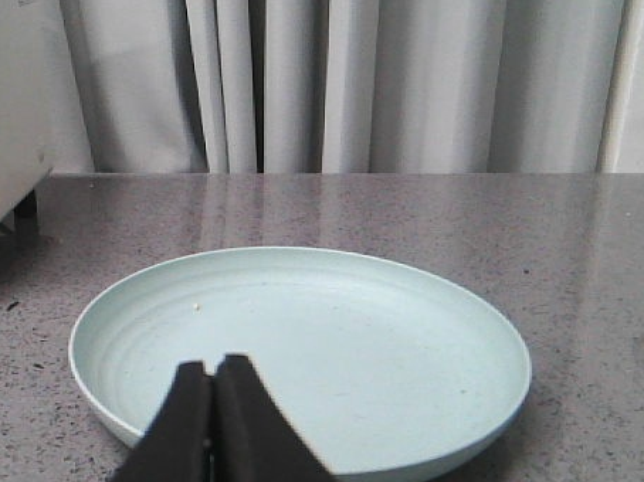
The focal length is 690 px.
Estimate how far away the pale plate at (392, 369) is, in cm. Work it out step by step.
Physical size ~ 19.1 cm
Opposite edges: (83, 314), (518, 409)
Size in pixels = sqrt((518 - 83)**2 + (409 - 314)**2) = 445 px
Depth = focal length * physical size / size in pixels = 690 * 19.1 / 445 = 29.6 cm
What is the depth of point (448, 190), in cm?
60.9
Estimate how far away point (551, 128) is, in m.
0.667
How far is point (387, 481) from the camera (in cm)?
22.6
